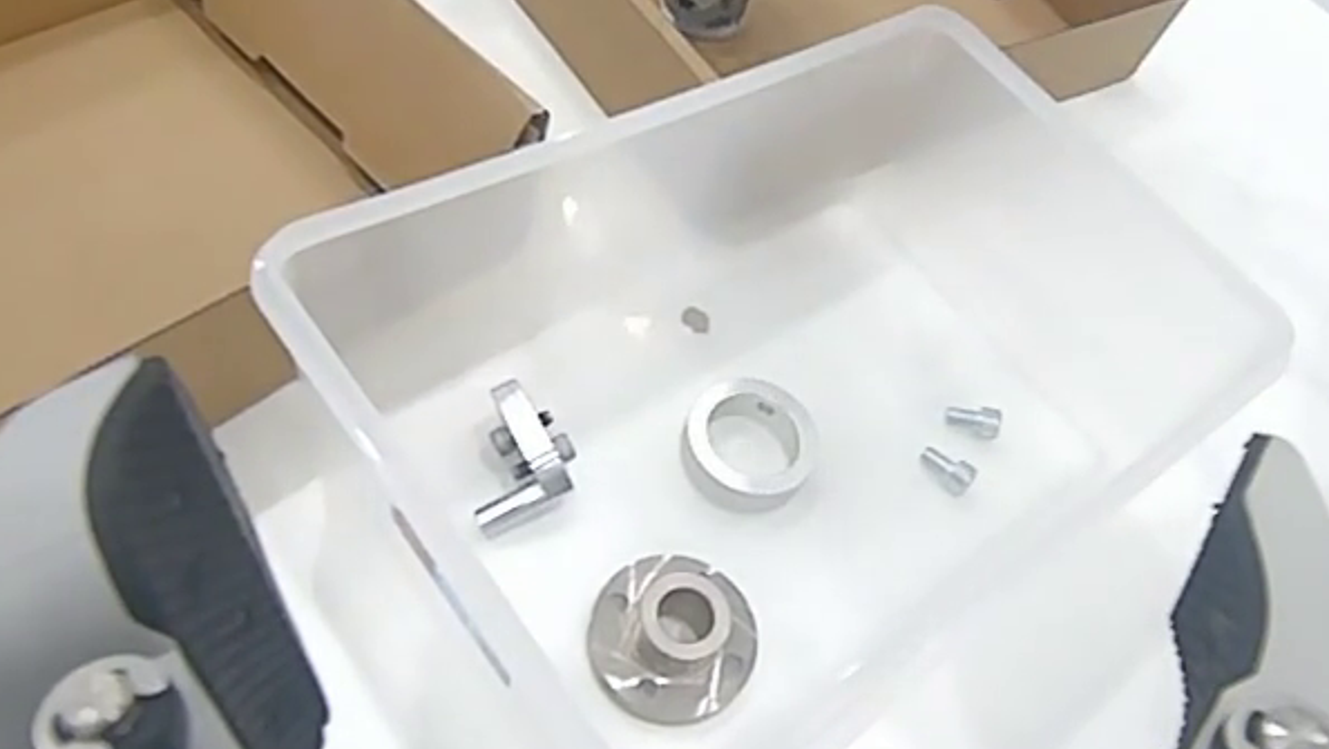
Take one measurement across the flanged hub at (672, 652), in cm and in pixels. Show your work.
Physical size ≈ 5.5 cm
Edges: (672, 555), (672, 725)
Apparent size = 725 - 555 = 170 px
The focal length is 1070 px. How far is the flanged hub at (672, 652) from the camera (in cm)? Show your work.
Distance from the camera = focal length × physical size / apparent size = 1070 × 5.5 / 170 = 34.6 cm
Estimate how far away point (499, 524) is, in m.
0.368
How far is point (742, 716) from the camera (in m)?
0.356
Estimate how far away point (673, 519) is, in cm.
39.0
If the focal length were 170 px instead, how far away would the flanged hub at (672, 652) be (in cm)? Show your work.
Distance from the camera = focal length × physical size / apparent size = 170 × 5.5 / 170 = 5.5 cm
